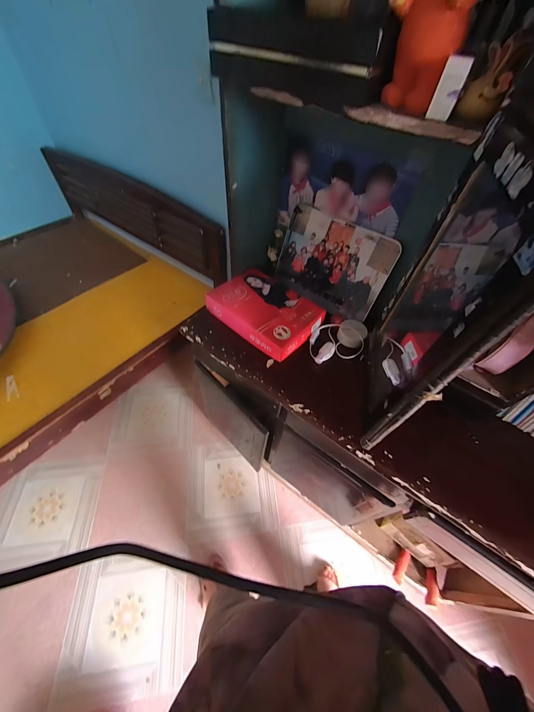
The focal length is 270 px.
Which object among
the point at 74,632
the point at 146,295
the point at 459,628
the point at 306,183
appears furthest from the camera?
the point at 146,295

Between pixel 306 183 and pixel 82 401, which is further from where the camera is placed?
pixel 82 401

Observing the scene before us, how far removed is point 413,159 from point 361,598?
91.4 centimetres

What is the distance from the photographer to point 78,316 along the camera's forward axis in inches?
58.23

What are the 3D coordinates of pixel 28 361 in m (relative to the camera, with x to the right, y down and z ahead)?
(-1.139, 0.025, 1.275)

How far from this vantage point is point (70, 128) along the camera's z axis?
1550mm

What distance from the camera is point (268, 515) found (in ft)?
4.266

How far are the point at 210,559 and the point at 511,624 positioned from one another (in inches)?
70.20

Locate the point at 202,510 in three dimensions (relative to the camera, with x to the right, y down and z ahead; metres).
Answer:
(-0.314, 0.745, 1.288)

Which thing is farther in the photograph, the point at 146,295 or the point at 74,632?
the point at 146,295

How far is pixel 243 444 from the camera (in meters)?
1.499

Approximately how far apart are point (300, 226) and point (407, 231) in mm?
359

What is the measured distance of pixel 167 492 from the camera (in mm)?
1358

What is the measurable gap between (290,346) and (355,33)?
74.4 cm

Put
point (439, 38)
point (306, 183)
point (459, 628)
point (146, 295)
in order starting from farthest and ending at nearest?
point (146, 295) > point (459, 628) > point (306, 183) > point (439, 38)

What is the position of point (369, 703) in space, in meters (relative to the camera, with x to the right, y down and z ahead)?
(0.067, 0.225, 0.173)

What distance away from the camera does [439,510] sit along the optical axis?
0.636 metres

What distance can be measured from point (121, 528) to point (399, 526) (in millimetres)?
1245

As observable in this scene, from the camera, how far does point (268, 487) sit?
4.498ft

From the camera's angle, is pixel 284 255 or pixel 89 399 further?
pixel 89 399

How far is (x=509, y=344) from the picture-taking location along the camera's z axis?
2.077 feet

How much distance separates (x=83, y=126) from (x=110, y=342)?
1.275 m

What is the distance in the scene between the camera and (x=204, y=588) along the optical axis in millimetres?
1085
